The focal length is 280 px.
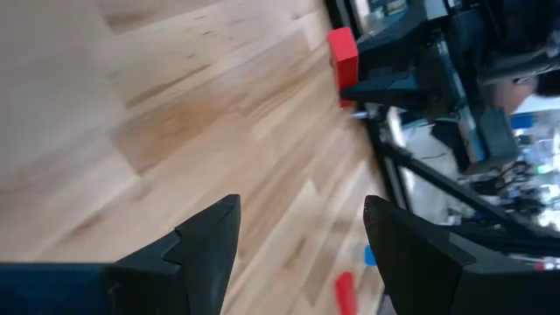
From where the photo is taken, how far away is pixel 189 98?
0.235 meters

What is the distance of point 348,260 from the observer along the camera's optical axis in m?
0.429

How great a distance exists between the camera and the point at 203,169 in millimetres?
241

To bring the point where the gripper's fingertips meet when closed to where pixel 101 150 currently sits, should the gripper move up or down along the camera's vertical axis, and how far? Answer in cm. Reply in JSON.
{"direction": "up", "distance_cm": 2.5}

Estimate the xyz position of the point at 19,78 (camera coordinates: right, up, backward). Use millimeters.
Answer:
(-144, 45, -154)

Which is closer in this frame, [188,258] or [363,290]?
[188,258]

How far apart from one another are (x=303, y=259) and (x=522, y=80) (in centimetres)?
26.9

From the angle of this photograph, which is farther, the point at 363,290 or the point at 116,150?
the point at 363,290

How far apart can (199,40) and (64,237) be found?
0.592 feet

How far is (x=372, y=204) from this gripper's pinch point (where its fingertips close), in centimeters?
2.4

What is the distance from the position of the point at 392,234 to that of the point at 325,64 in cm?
36.7

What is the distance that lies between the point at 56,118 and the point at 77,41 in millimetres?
51

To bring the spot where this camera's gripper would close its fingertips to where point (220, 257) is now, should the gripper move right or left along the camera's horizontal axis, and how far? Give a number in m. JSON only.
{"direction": "left", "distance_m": 0.028}

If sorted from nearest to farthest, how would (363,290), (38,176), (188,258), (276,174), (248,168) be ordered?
(188,258)
(38,176)
(248,168)
(276,174)
(363,290)

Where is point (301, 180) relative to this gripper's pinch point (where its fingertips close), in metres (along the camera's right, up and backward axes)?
(0.014, -0.006, -0.241)

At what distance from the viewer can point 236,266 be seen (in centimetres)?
26.2

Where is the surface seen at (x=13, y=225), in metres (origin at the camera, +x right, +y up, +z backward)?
(-0.141, -0.034, -0.148)

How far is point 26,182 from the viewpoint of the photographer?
0.153 m

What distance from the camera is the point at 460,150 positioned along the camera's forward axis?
0.777 ft

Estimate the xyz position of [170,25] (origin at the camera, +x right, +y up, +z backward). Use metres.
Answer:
(-0.090, 0.108, -0.226)

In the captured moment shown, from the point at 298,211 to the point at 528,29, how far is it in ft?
0.849

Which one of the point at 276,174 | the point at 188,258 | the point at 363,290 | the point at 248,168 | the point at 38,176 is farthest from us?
the point at 363,290

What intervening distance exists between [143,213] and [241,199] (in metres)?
0.094

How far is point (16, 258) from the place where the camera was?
148 mm

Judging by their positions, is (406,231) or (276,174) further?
(276,174)

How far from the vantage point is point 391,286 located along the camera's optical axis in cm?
8.7

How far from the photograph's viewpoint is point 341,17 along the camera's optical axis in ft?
1.411
